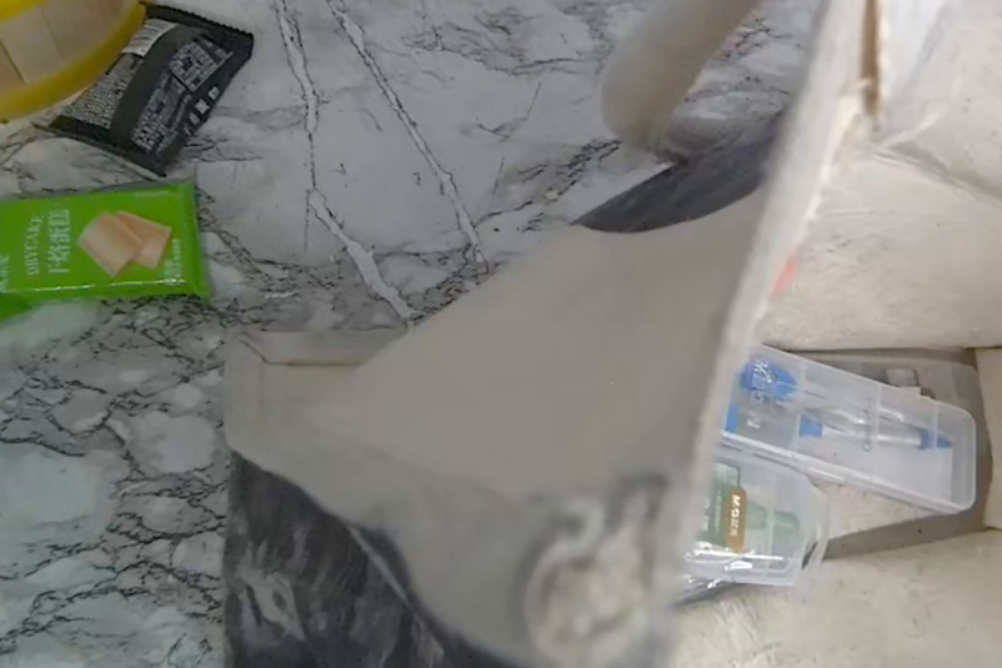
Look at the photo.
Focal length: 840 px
How far away from the viewer does the black packet at pixel (151,100) sit in mm? Just the number.

350

I'm curious how long the black packet at pixel (151,100) is. Answer in mm. Just the number.

69

